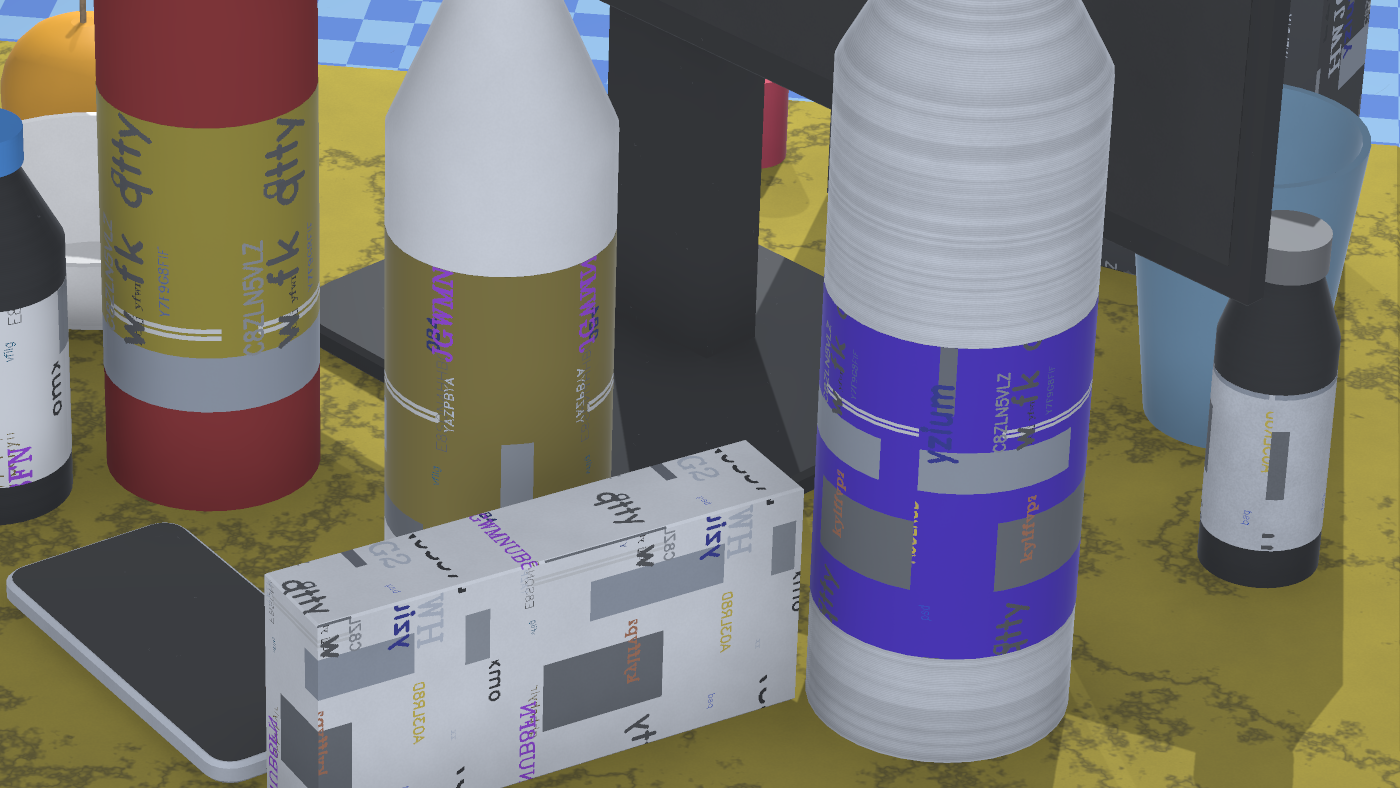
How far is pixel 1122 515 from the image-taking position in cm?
191.2

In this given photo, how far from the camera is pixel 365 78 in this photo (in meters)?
2.196

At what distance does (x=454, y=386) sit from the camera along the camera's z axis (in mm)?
1759

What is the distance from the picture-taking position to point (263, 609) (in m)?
1.825

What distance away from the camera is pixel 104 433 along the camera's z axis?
1941 millimetres

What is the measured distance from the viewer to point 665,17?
1919 mm

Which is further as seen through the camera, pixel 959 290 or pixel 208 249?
pixel 208 249

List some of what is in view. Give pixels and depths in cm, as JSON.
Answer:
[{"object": "box", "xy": [538, 630], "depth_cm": 172.7}, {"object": "bottle", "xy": [1272, 416], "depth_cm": 183.8}]

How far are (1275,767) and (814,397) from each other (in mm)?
265

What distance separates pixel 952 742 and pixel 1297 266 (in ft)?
0.663

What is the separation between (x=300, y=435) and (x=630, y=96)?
0.587ft

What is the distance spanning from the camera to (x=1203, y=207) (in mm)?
1755

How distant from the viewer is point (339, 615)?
1684mm

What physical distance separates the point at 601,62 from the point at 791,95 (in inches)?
5.40

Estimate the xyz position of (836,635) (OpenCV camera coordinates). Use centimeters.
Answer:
(4.5, 7.9, 176.8)

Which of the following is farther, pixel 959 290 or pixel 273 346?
pixel 273 346

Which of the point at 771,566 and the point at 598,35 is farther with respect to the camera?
the point at 598,35

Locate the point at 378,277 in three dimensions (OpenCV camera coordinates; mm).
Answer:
(-120, -44, 2028)
